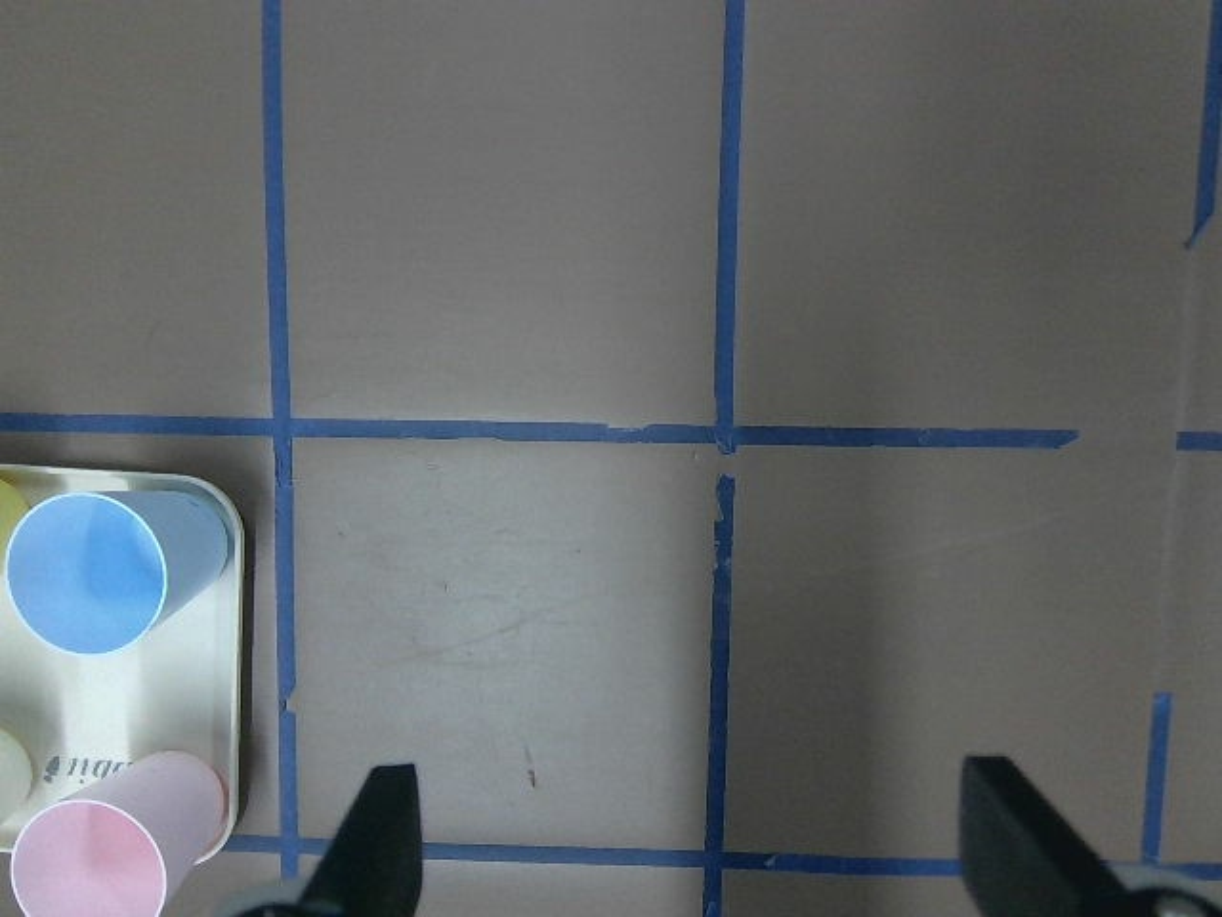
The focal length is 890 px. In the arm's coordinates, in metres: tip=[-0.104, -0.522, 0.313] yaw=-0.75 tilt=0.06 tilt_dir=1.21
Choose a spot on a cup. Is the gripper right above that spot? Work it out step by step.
Cup: at (107, 851)
Going straight down, the gripper lands at: (659, 535)
Offset right in the picture ≈ -0.294 m
Offset up in the picture ≈ -0.159 m
Picture right, in the arm's axes = (cos(yaw), sin(yaw)) = (cos(-0.75), sin(-0.75)) = (0.732, -0.682)
Picture up, in the arm's axes = (-sin(yaw), cos(yaw)) = (0.682, 0.732)
Move = offset right · picture right + offset up · picture up = -0.294 · (0.732, -0.682) + (-0.159) · (0.682, 0.732) = (-0.324, 0.084) m
Target = tip + move = (-0.104, -0.522) + (-0.324, 0.084) = (-0.428, -0.438) m
Distance to move = √((-0.324)² + 0.084²) = 0.335 m
Lined up (within 0.02 m)? 0.335 ≥ 0.02, so no
